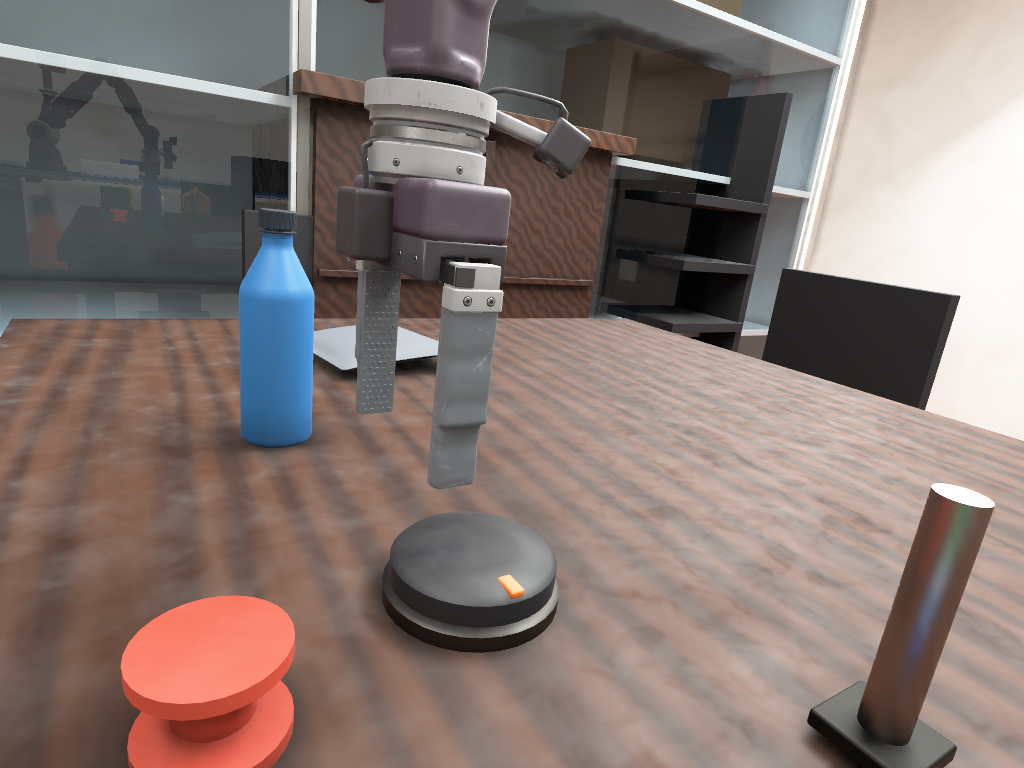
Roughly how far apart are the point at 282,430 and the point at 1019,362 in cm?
403.2

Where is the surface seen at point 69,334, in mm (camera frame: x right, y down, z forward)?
(-637, -71, 887)

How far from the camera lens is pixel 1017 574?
514mm

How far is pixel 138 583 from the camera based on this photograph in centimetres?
37.9

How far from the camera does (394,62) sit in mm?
309

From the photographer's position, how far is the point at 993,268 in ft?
11.151

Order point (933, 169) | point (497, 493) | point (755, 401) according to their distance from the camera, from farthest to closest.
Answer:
point (933, 169), point (755, 401), point (497, 493)

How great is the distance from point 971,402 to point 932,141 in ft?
5.047

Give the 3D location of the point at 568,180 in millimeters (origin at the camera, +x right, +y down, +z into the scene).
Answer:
(178, -642, 1946)

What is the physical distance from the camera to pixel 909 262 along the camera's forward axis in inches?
147.90

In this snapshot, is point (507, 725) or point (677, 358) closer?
point (507, 725)

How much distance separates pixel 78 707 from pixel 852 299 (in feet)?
5.520

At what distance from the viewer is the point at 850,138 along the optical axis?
13.164ft

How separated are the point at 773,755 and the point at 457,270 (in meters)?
0.285

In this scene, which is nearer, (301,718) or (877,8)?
(301,718)

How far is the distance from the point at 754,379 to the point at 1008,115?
345.1cm

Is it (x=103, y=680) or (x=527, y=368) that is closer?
(x=103, y=680)

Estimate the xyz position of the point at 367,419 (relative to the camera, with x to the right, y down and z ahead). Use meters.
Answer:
(-0.162, 0.040, 0.692)

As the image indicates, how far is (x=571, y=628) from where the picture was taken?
0.384m

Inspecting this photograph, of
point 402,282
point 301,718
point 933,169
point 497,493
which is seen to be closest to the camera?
point 301,718

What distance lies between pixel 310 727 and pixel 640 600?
0.733ft

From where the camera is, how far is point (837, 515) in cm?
58.6

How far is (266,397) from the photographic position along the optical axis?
57.1 cm
